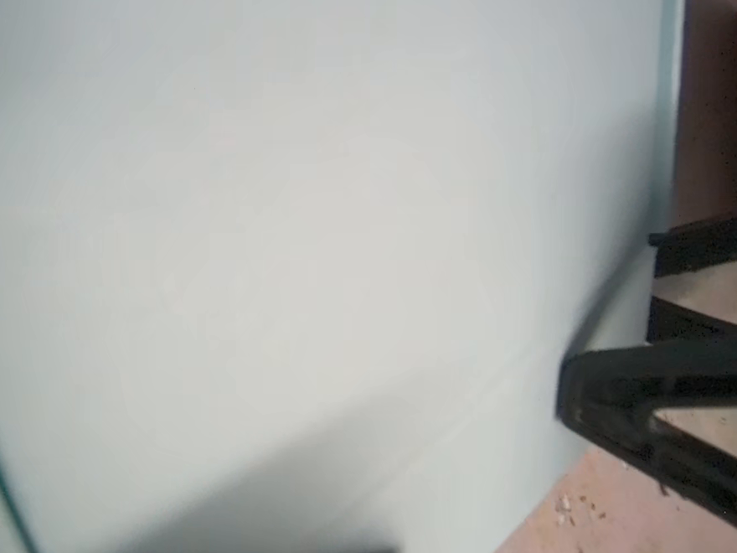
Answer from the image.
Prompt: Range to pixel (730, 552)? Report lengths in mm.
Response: Approximately 233 millimeters.

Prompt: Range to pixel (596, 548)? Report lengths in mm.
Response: Approximately 192 millimeters.

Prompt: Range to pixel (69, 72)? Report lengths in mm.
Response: Approximately 43 millimeters.

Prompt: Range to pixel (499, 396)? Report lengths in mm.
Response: Approximately 114 millimeters.

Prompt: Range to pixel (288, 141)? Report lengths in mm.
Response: Approximately 63 millimeters.

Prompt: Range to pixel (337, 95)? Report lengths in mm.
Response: Approximately 67 millimeters.

